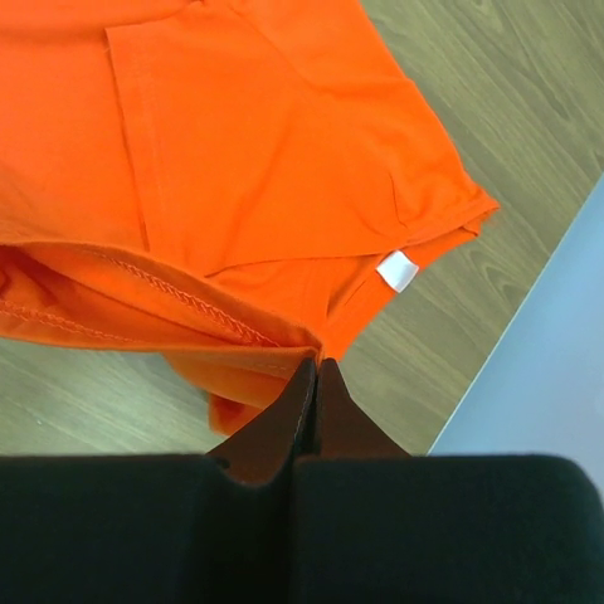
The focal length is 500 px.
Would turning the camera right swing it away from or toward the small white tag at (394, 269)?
toward
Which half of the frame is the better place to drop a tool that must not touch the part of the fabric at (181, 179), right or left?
right
